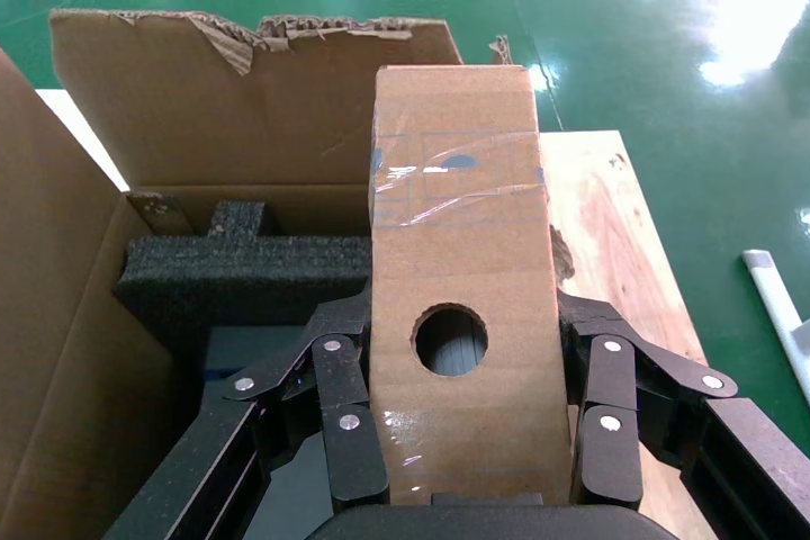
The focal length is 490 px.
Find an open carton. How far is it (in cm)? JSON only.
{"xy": [50, 282], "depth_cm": 31.7}
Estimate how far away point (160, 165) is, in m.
0.389
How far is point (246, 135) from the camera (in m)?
0.372
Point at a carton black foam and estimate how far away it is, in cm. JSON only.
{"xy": [242, 276], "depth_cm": 37.7}
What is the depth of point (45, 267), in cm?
31.3
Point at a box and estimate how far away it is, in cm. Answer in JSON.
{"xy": [457, 282], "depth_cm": 12.8}
